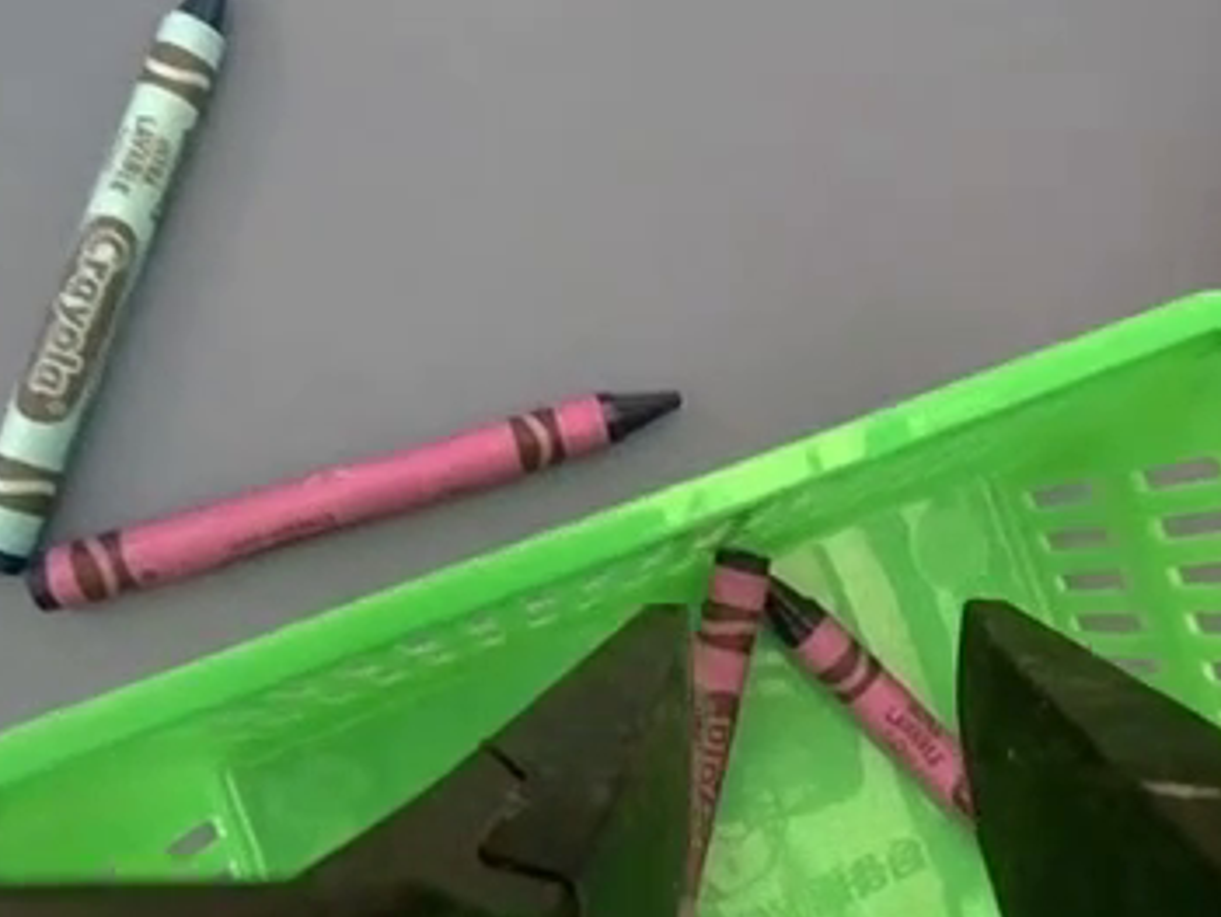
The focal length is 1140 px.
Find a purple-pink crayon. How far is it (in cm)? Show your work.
Pixel: (343, 493)
Opposite edges: (33, 587), (677, 403)
Size in pixels = sqrt((677 - 33)^2 + (587 - 403)^2) = 670 px
Physical size: about 9.0 cm
Depth = focal length * physical size / size in pixels = 1140 * 9.0 / 670 = 15.3 cm
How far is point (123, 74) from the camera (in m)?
0.16
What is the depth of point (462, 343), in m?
0.17
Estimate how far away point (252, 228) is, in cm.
16.3
